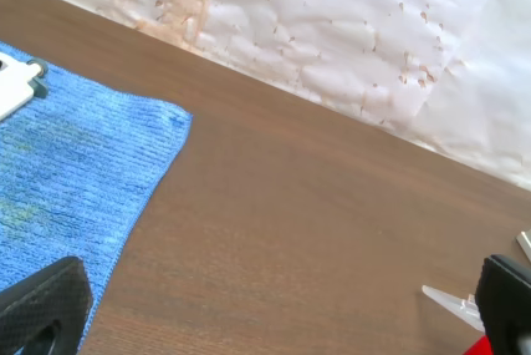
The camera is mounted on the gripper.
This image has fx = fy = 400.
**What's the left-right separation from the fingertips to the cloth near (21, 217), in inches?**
left: 7.1 in

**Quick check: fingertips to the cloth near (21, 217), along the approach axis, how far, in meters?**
0.135 m

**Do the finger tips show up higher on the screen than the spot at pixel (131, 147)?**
no

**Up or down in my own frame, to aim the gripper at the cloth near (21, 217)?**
down

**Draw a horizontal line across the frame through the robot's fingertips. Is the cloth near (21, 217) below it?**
no

